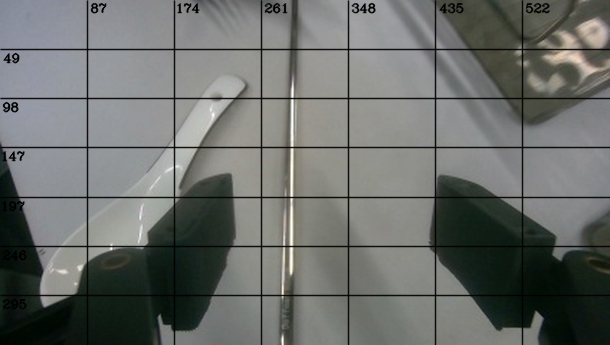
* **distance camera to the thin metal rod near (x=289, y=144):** 16.8 cm
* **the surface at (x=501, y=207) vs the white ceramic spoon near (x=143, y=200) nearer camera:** the surface at (x=501, y=207)
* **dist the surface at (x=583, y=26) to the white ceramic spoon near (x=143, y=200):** 20.2 cm
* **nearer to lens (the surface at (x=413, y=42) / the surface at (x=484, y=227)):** the surface at (x=484, y=227)
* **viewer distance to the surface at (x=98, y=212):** 15.5 cm
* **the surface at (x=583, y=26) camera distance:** 12.6 cm
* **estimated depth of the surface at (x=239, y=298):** 14.7 cm
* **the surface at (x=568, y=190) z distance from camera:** 16.7 cm
